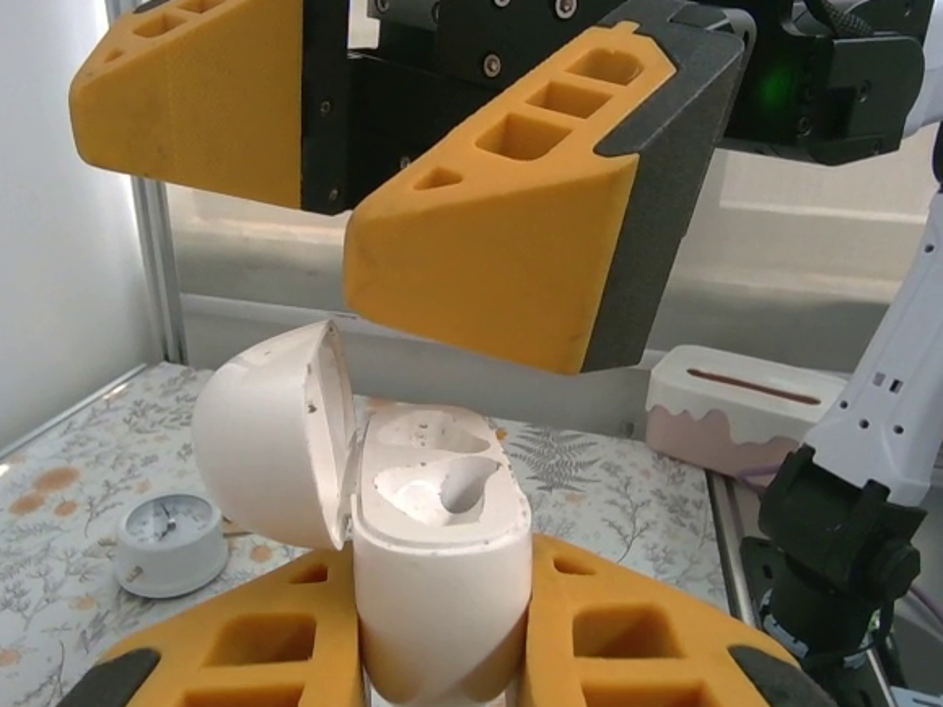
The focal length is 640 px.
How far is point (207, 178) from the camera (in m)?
0.15
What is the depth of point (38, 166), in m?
0.72
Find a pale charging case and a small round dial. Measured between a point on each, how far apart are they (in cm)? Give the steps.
Pale charging case: pixel (435, 572), depth ≈ 6.2 cm
Small round dial: pixel (168, 536), depth ≈ 50.9 cm
Gap in the image plane ≈ 24.9 cm
Depth gap = 50.9 - 6.2 = 44.7 cm
Straight-line distance = √(gap in the image plane² + depth gap²) = √(24.9² + 44.7²) = 51.2 cm
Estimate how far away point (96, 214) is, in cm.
81.7
